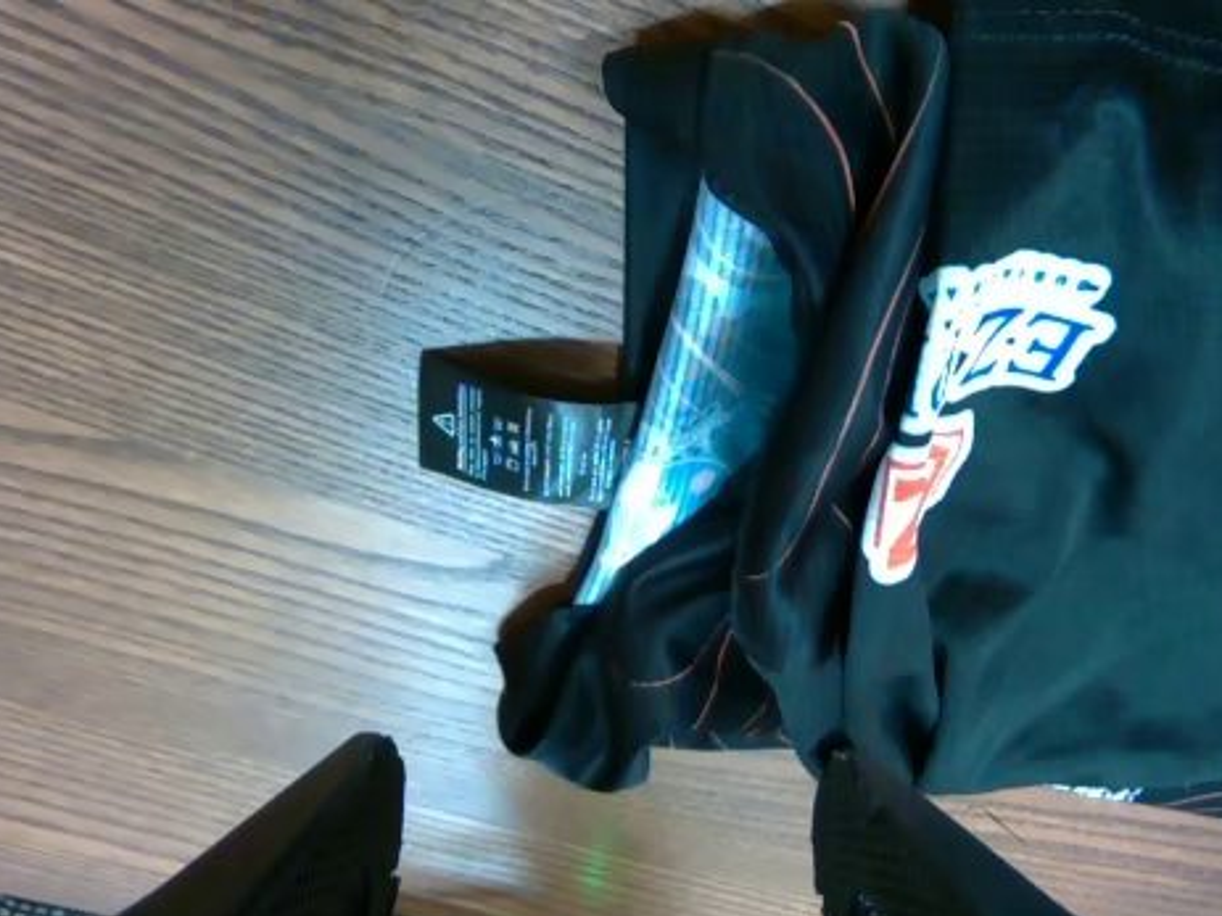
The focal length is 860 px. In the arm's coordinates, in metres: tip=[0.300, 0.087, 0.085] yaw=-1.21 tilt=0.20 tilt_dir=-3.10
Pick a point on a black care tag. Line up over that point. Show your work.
Black care tag: at (534, 447)
Going straight down, the gripper lands at: (642, 380)
Error right in the image ~ -0.022 m
Error up in the image ~ -0.018 m
Image right, in the arm's axes = (cos(yaw), sin(yaw)) = (cos(-1.21), sin(-1.21)) = (0.353, -0.936)
Image up, in the arm's axes = (-sin(yaw), cos(yaw)) = (0.936, 0.353)
Move = error right * image right + error up * image up = -0.022 * (0.353, -0.936) + (-0.018) * (0.936, 0.353) = (-0.025, 0.014) m
Target = tip + move = (0.300, 0.087) + (-0.025, 0.014) = (0.275, 0.101) m
Length of the move = sqrt((-0.025)**2 + 0.014**2) = 0.029 m
Lined up to begin with (within 0.02 m)? 0.029 >= 0.02, so no
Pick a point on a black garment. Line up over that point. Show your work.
Black garment: at (1167, 616)
Going straight down, the gripper lands at: (642, 380)
Error right in the image ~ 0.113 m
Error up in the image ~ -0.046 m
Image right, in the arm's axes = (cos(yaw), sin(yaw)) = (cos(-1.21), sin(-1.21)) = (0.353, -0.936)
Image up, in the arm's axes = (-sin(yaw), cos(yaw)) = (0.936, 0.353)
Move = error right * image right + error up * image up = 0.113 * (0.353, -0.936) + (-0.046) * (0.936, 0.353) = (-0.003, -0.122) m
Target = tip + move = (0.300, 0.087) + (-0.003, -0.122) = (0.297, -0.035) m
Length of the move = sqrt((-0.003)**2 + (-0.122)**2) = 0.122 m
Lined up to begin with (within 0.02 m)? 0.122 >= 0.02, so no
